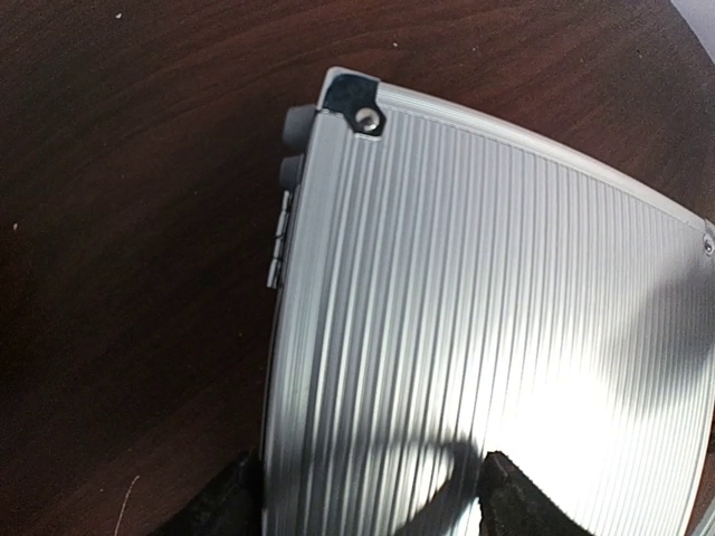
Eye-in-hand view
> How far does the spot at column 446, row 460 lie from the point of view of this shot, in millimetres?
Close to 89 mm.
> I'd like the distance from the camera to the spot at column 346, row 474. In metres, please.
About 0.084 m from the camera.
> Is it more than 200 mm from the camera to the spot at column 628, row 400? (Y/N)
N
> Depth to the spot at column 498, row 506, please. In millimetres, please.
It's roughly 75 mm from the lens.
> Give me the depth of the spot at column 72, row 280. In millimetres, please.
It's roughly 125 mm from the lens.
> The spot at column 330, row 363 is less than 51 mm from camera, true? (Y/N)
N
